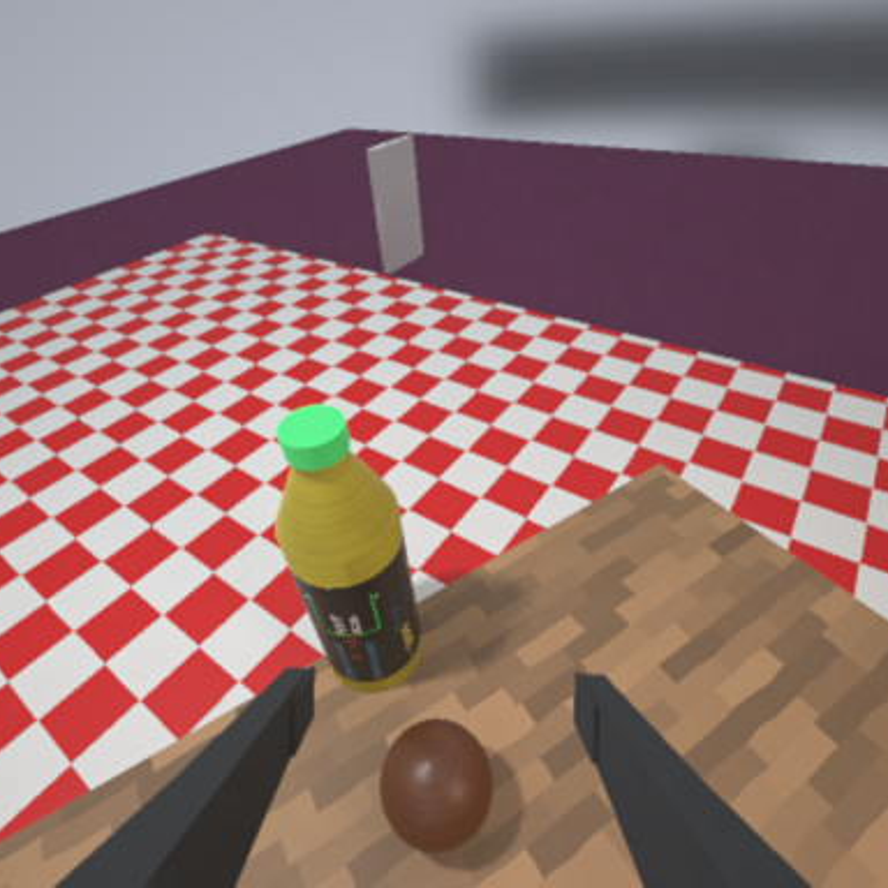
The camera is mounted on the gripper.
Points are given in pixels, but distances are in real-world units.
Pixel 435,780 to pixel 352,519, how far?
12.5 cm
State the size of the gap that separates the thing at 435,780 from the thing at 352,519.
4.0 cm
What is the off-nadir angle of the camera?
50°
